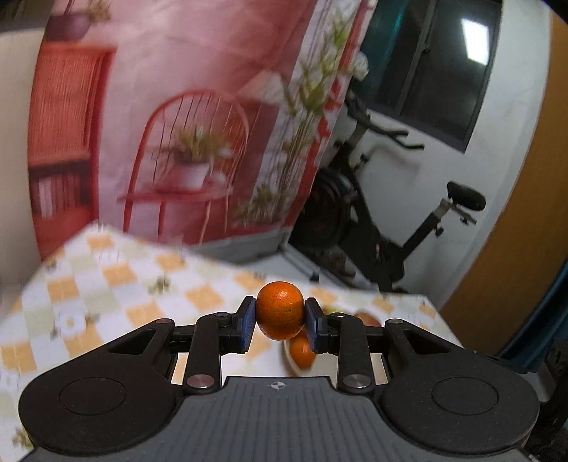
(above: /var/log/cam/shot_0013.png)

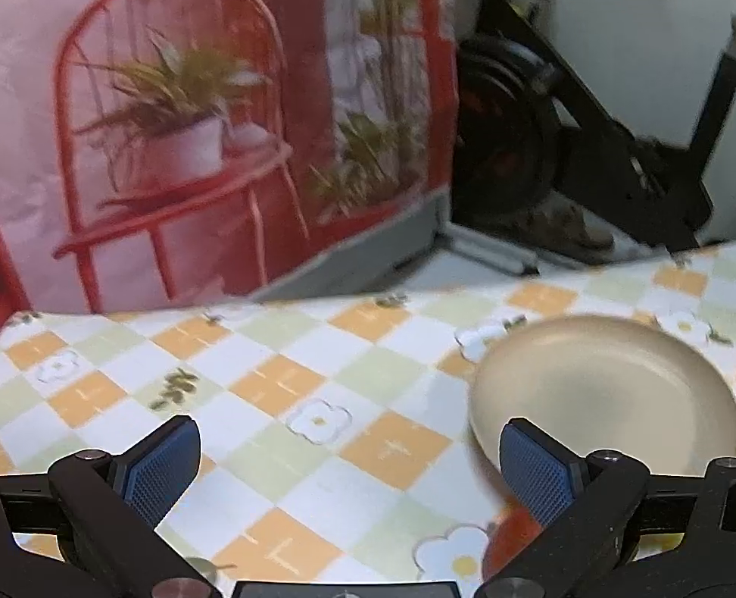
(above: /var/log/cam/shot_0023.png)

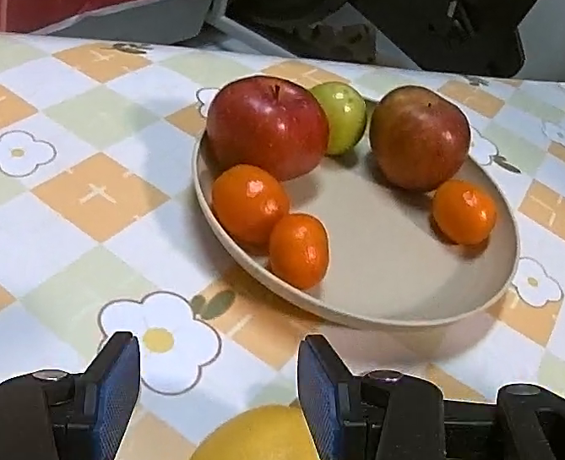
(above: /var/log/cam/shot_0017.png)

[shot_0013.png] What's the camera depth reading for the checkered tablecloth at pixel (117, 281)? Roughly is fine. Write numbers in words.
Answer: Thirty-nine centimetres
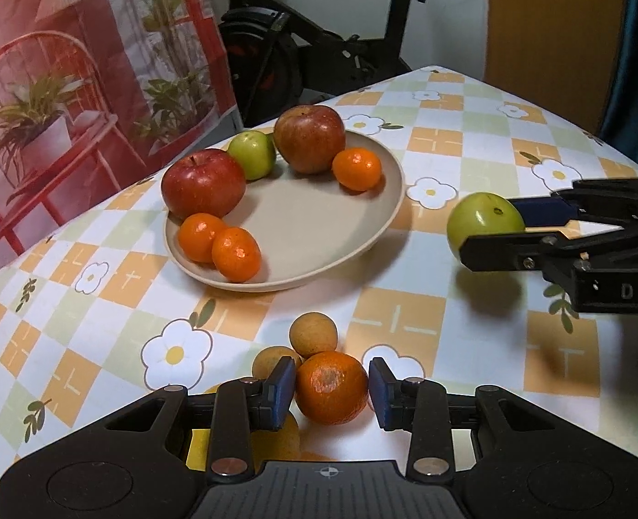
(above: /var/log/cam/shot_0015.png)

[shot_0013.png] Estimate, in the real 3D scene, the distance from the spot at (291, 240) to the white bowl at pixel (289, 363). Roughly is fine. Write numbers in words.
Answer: One hundred twenty-seven centimetres
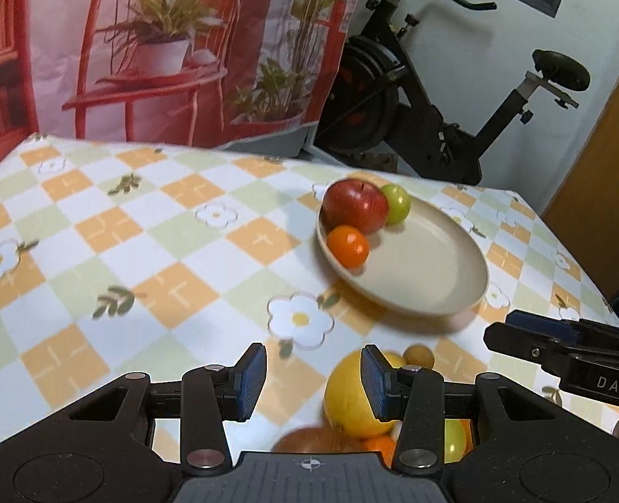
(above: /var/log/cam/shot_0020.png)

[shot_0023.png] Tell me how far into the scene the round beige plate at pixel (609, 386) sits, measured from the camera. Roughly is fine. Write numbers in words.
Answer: Thirty-nine centimetres
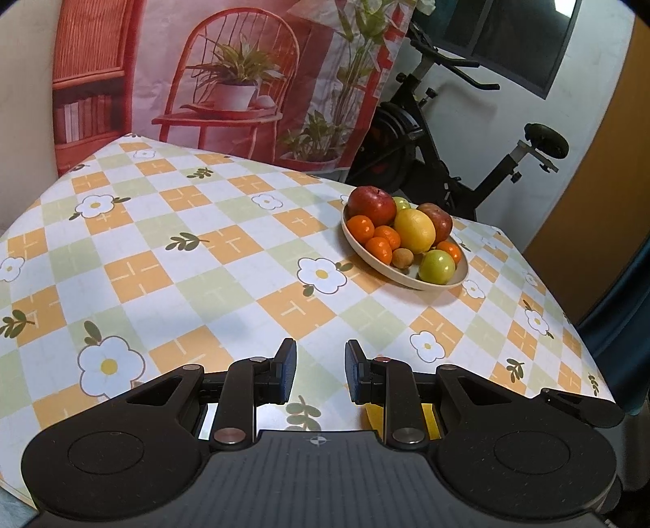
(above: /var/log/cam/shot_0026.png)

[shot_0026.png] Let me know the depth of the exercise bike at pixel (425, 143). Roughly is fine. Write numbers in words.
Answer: One hundred twenty-two centimetres
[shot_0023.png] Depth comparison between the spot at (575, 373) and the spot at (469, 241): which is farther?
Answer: The spot at (469, 241)
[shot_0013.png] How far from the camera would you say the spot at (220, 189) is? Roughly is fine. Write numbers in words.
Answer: Ninety-seven centimetres
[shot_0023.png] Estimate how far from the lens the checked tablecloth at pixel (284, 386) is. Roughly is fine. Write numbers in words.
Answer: Forty-three centimetres
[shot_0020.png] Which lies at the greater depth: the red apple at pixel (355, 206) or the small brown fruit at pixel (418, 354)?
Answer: The red apple
